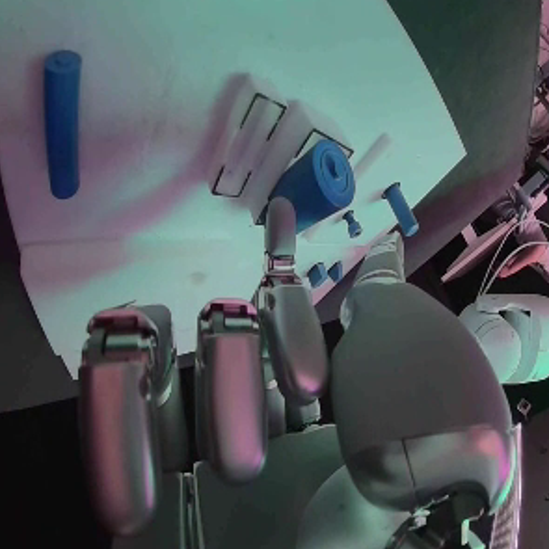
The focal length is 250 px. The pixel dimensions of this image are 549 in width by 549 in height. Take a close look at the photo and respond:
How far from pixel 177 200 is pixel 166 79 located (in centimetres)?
6.5

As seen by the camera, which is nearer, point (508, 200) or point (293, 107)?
point (293, 107)

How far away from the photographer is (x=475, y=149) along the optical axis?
24.0 centimetres

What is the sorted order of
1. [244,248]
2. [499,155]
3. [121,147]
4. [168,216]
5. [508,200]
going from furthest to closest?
[508,200], [499,155], [244,248], [168,216], [121,147]

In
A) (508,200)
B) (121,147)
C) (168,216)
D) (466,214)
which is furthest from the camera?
(508,200)

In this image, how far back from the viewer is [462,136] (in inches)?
8.17

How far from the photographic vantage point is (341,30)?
0.327 feet

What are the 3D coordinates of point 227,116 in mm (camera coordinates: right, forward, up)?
(-26, 120, 65)

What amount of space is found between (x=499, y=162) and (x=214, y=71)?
46.7cm

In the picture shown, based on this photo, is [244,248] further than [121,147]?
Yes

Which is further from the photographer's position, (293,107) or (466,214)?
(466,214)

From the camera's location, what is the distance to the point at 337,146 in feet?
0.441

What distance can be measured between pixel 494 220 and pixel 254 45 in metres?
1.872

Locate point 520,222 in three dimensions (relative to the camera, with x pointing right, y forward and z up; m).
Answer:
(1.323, 0.915, 0.249)

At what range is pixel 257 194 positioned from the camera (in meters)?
0.153

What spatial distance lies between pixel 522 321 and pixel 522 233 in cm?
126.9

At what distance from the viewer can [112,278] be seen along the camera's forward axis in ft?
0.565

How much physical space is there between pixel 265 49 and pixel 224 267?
0.156 m

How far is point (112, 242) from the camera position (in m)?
0.148

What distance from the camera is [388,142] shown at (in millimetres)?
176

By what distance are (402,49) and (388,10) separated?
2.8 cm

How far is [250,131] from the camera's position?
0.118 meters

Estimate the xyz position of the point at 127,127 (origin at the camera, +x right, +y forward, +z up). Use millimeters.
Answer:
(-71, 101, 54)
